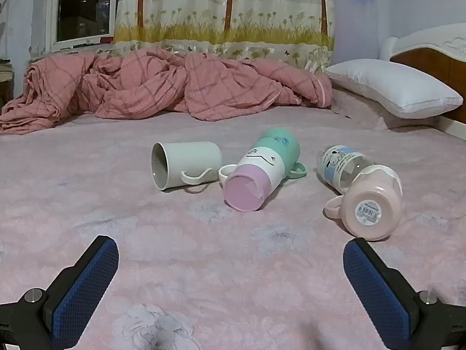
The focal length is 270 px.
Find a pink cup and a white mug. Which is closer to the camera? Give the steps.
Pink cup: at (371, 203), depth ≈ 29.3 cm
White mug: at (186, 165), depth ≈ 43.9 cm
Comparison: 29.3 < 43.9
Closer to the camera: pink cup
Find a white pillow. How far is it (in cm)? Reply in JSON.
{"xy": [395, 88], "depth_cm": 85.0}
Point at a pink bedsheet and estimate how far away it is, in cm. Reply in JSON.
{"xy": [12, 240], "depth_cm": 26.8}
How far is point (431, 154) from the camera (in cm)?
65.0
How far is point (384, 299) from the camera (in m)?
0.069
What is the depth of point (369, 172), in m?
0.336
